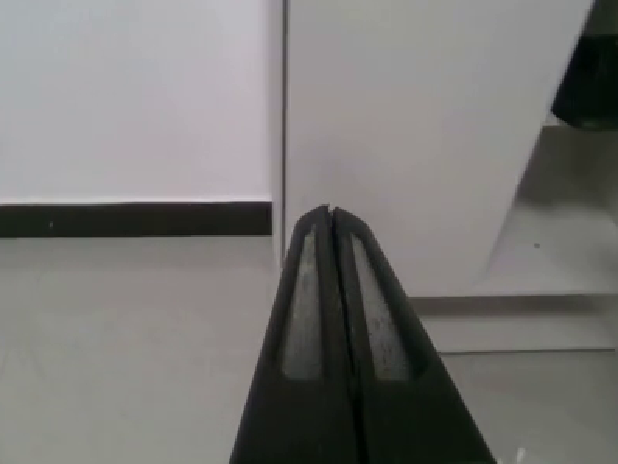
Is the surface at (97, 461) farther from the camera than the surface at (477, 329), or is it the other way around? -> The surface at (477, 329)
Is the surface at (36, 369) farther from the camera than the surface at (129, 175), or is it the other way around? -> The surface at (129, 175)
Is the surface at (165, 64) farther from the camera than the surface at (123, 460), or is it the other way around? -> The surface at (165, 64)
